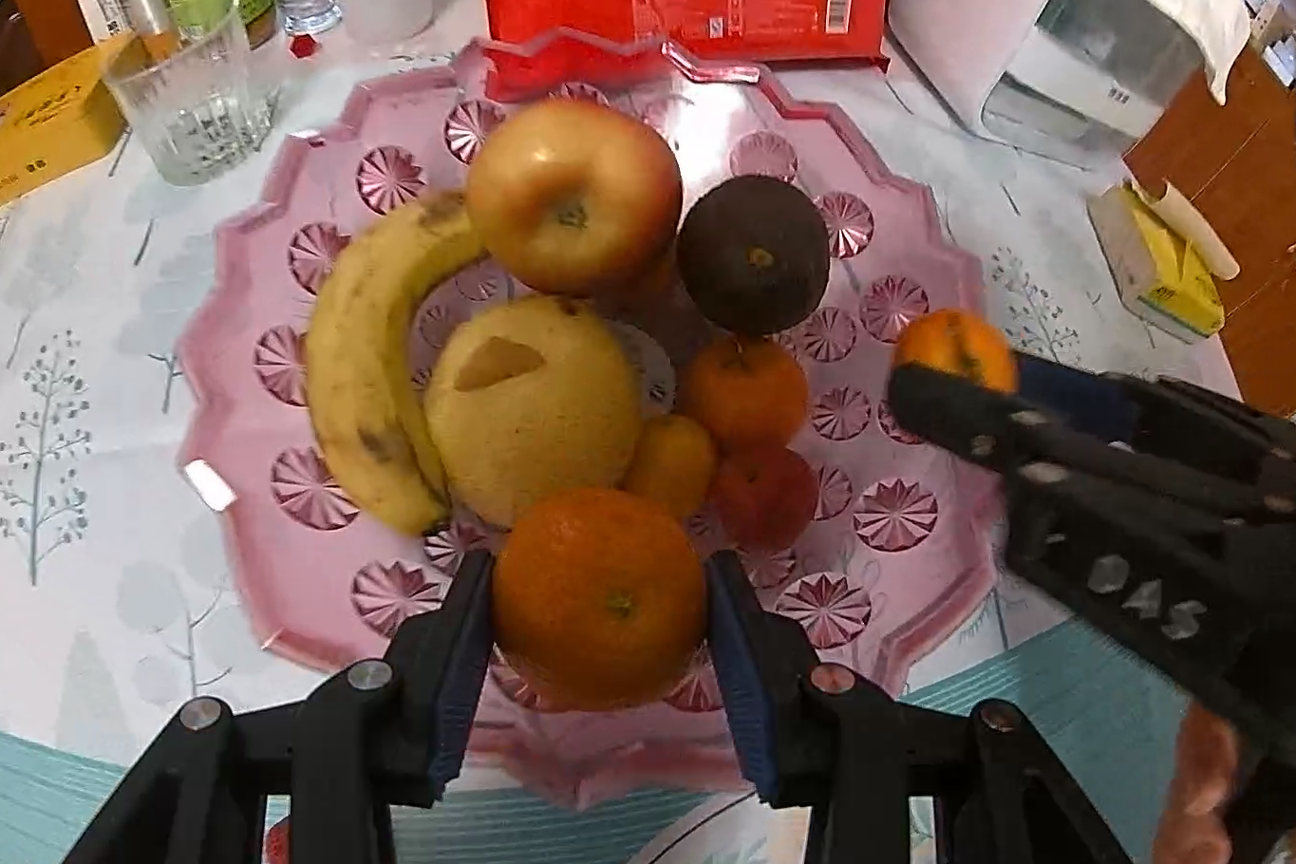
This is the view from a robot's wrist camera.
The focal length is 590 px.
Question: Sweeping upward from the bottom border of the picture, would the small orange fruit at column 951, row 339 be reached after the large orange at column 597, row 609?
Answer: Yes.

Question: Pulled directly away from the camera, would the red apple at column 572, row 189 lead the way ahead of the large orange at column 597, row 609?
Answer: Yes.

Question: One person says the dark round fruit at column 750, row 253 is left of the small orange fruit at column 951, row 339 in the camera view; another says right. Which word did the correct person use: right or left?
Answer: Left.

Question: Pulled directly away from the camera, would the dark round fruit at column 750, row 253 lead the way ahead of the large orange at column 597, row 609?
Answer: Yes.

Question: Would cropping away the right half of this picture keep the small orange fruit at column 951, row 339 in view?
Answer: No.

